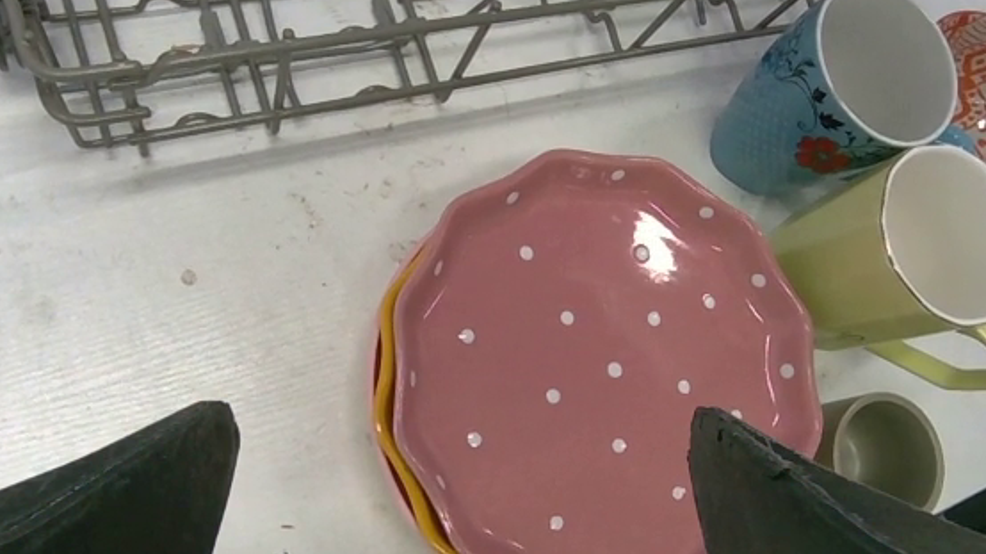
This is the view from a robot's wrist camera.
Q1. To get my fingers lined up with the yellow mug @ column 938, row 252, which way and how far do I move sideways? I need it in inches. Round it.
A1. Right by 8 inches.

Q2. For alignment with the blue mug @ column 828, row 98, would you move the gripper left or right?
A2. Right.

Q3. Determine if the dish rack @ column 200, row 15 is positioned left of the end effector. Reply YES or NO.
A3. YES.

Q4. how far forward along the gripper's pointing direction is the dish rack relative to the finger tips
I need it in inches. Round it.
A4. 10 inches.

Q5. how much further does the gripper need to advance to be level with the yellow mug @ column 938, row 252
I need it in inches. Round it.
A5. 7 inches.

